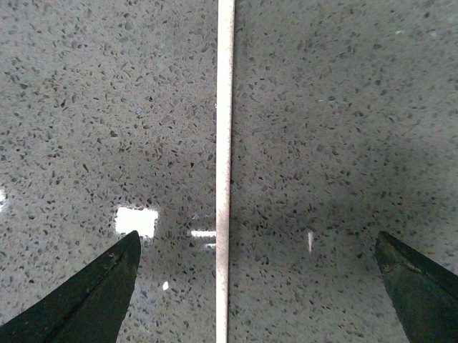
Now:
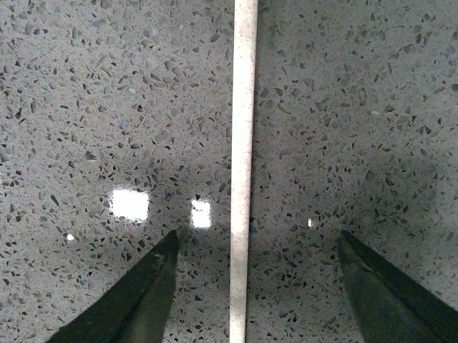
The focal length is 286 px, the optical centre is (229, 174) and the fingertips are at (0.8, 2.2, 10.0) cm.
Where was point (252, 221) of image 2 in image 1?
[233, 183]
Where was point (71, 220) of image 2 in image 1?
[97, 183]
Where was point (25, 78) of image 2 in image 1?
[69, 79]
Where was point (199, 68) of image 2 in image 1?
[193, 70]
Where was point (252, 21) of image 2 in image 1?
[230, 37]
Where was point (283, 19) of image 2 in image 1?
[252, 36]
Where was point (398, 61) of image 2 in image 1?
[336, 64]
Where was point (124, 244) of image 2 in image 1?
[136, 202]
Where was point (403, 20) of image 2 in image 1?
[338, 36]
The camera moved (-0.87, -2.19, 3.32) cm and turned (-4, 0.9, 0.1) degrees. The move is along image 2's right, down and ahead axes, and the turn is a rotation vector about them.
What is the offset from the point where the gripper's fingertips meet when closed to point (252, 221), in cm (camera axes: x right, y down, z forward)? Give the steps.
Match in image 1: (233, 183)
Lens distortion: small
With the camera's turn undone = (233, 183) rotated by (4, -0.9, -0.1) degrees = (229, 163)
Disparity in y = 163 - 221 = -58 px
Pixels from centre = 163 - 174 = -11 px
Depth = (focal length · move down - pixels from centre · move ahead) / disparity = (286 · (-2.19) - (-11) · 3.32) / (-58) = (-626.34 - (-36.52)) / (-58) = -589.82 / (-58) = 10.2 cm
Right of the camera = (x - centre x) · depth / focal length = (252 - 229) · 10.2 / 286 = 0.8 cm
Down from the camera = (y - centre y) · depth / focal length = (221 - 174) · 10.2 / 286 = 1.7 cm
From the fingertips = (right, down, depth) - fingertips = (0.8, 1.7, 10.2) - (0.8, 2.2, 10.0) = (0.0, -0.5, 0.2) cm
Between the fingers? yes
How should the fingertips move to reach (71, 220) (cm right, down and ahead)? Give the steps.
Match in image 1: (97, 183)
Lens distortion: small
With the camera's turn undone = (97, 183) rotated by (4, -0.9, -0.1) degrees = (91, 163)
Disparity in y = 163 - 220 = -57 px
Pixels from centre = 163 - 174 = -11 px
Depth = (focal length · move down - pixels from centre · move ahead) / disparity = (286 · (-2.19) - (-11) · 3.32) / (-57) = (-626.34 - (-36.52)) / (-57) = -589.82 / (-57) = 10.3 cm
Right of the camera = (x - centre x) · depth / focal length = (71 - 229) · 10.3 / 286 = -5.7 cm
Down from the camera = (y - centre y) · depth / focal length = (220 - 174) · 10.3 / 286 = 1.7 cm
From the fingertips = (right, down, depth) - fingertips = (-5.7, 1.7, 10.3) - (0.8, 2.2, 10.0) = (-6.5, -0.5, 0.3) cm
Between the fingers? no
